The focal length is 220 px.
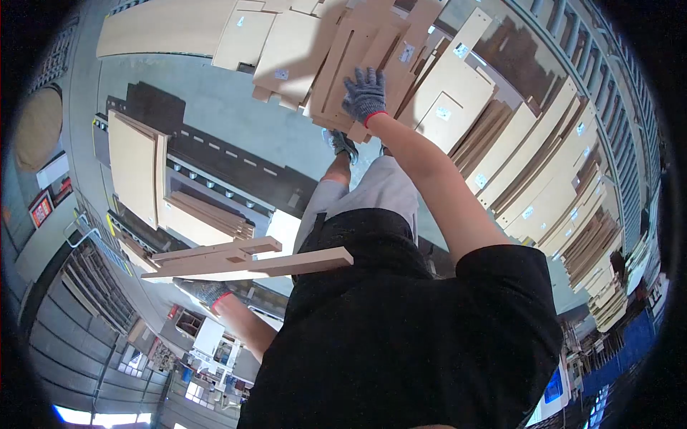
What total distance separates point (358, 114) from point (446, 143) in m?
0.47

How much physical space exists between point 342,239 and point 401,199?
0.19m

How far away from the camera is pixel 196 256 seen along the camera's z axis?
426 mm

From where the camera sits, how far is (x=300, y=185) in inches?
59.56

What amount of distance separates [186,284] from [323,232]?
36.8cm

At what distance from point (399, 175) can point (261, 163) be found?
1153 millimetres

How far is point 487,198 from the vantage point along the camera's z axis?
72.1cm

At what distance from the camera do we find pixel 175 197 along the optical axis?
1252mm

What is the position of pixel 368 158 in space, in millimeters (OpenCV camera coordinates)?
(196, -429, 1419)

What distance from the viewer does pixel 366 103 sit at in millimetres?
496

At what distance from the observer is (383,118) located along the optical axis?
459 mm

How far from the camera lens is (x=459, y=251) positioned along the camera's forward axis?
0.803 ft

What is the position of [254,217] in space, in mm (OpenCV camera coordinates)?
(-544, -34, 1352)

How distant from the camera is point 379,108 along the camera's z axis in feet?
1.64

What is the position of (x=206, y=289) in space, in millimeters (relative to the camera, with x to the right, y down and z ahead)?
(-306, 154, 427)

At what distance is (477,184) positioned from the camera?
71.5 cm
